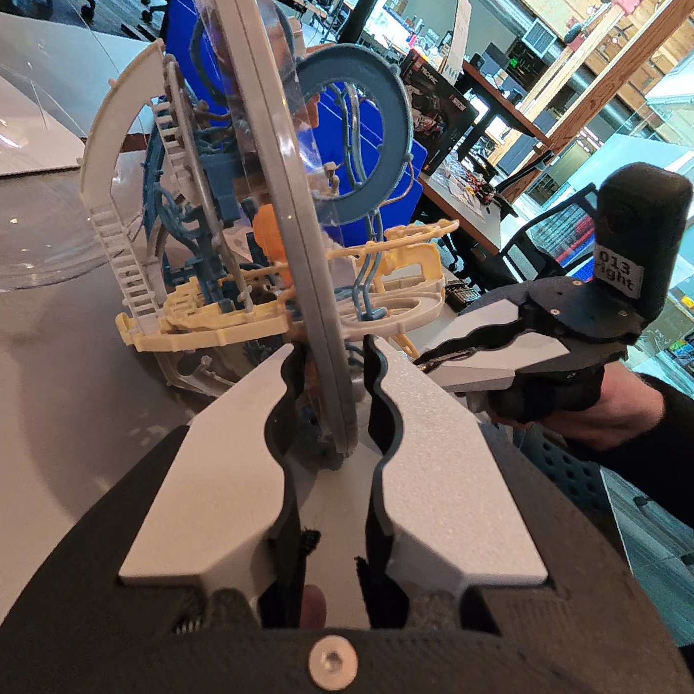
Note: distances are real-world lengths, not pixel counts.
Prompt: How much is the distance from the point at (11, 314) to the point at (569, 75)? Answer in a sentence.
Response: Going straight from the point at (11, 314) to the point at (569, 75) covers 6652 mm.

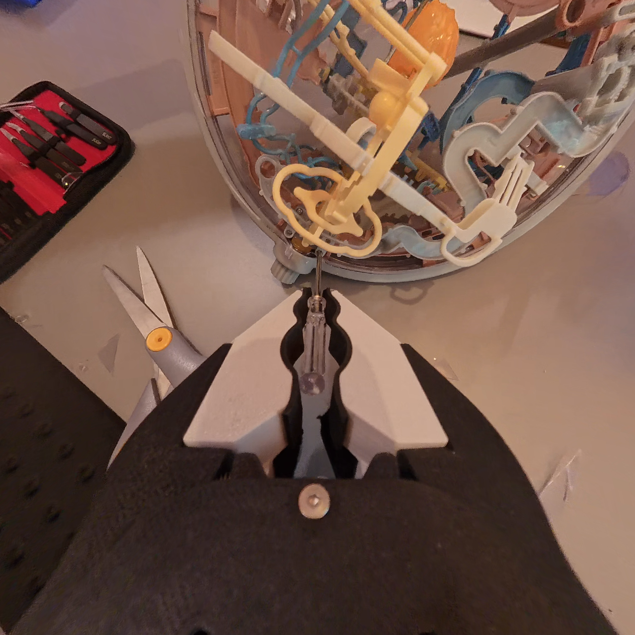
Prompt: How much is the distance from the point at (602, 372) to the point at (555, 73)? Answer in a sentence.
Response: Going straight from the point at (602, 372) to the point at (555, 73) covers 158 mm.

